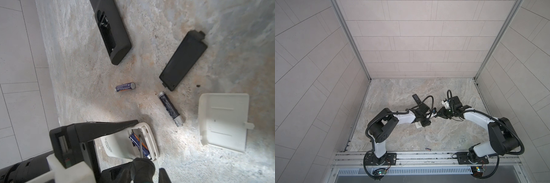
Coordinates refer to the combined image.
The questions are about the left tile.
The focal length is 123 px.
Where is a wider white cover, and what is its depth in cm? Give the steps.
Location: (223, 120)
Endpoints: (226, 148), (226, 93)
Span in the image = 148 − 93 = 55 px
True span ≈ 4.8 cm
Distance from the camera = focal length × true span ÷ span in the image = 123 × 4.8 ÷ 55 = 10.7 cm
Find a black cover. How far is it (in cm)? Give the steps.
Location: (183, 60)
Endpoints: (174, 52), (193, 66)
Span in the image = √((193 − 174)² + (66 − 52)²) = 24 px
True span ≈ 2.4 cm
Distance from the camera = focal length × true span ÷ span in the image = 123 × 2.4 ÷ 24 = 12.3 cm
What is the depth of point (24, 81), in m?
0.559
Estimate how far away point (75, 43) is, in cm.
30.7
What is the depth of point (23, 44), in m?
0.540
